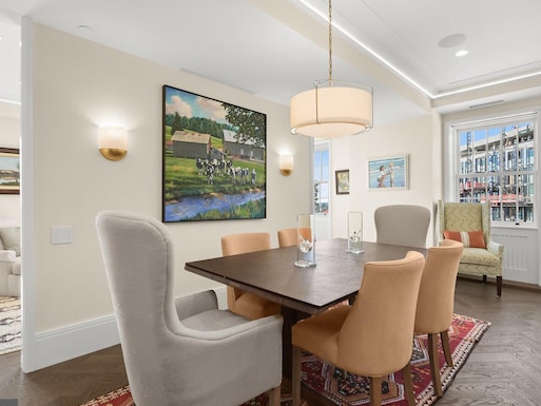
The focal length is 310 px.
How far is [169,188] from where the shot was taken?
290 cm

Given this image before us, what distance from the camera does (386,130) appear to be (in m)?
4.81

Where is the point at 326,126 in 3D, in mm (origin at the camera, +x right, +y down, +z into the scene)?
(395, -539, 2126)

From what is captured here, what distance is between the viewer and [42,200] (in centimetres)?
226

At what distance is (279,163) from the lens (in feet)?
12.8

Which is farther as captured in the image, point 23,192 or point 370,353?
point 23,192

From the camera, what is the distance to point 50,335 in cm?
228

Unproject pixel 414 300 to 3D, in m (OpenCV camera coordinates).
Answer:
(0.68, 0.45, 1.41)

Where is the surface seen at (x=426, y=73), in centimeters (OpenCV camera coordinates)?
(190, -158, 363)

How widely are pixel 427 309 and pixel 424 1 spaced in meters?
2.28

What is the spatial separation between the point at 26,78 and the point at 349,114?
2.20 metres

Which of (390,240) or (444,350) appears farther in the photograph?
(390,240)

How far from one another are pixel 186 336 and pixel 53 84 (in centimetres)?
216

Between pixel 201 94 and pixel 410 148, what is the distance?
124 inches

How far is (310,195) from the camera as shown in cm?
431

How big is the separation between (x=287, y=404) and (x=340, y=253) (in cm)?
105

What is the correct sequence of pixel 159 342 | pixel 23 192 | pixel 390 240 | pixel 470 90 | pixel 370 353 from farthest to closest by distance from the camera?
pixel 470 90
pixel 390 240
pixel 23 192
pixel 370 353
pixel 159 342

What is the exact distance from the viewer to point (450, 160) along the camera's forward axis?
15.2 feet

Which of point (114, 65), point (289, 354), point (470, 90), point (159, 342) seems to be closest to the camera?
point (159, 342)

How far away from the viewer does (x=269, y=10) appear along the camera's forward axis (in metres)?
2.10

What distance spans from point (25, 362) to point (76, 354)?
31 centimetres

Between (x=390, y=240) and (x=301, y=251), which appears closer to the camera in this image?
(x=301, y=251)

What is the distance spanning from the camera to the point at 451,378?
198 centimetres
